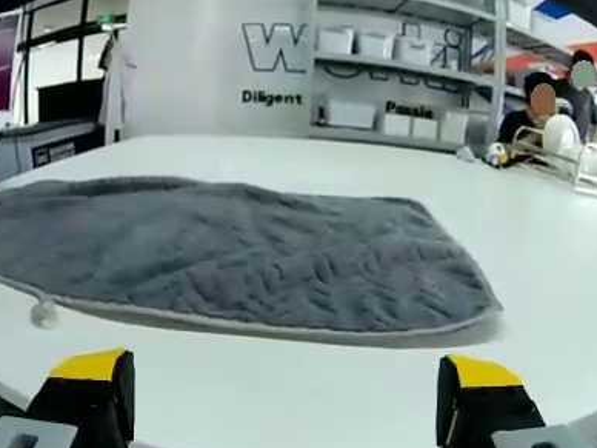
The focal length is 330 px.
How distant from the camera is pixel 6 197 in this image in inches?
13.87

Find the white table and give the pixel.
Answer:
[568,273]

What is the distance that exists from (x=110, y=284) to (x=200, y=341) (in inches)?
3.83

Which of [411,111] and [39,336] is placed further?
[411,111]

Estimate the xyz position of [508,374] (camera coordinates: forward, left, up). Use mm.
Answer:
(83, -70, -50)

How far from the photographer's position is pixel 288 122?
9.385 feet

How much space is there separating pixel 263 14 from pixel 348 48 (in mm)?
920

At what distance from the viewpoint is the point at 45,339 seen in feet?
0.53

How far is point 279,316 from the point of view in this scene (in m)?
0.22

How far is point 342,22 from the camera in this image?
250.0 cm

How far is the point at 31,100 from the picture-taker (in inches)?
121.24

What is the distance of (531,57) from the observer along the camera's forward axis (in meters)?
2.47

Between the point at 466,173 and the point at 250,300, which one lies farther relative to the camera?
the point at 466,173

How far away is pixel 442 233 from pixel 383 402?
0.28 meters

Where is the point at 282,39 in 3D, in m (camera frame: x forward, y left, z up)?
(2.581, 0.125, 1.648)

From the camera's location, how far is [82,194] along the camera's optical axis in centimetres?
40.2

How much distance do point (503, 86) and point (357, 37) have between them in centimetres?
125.4

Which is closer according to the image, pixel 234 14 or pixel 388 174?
pixel 388 174
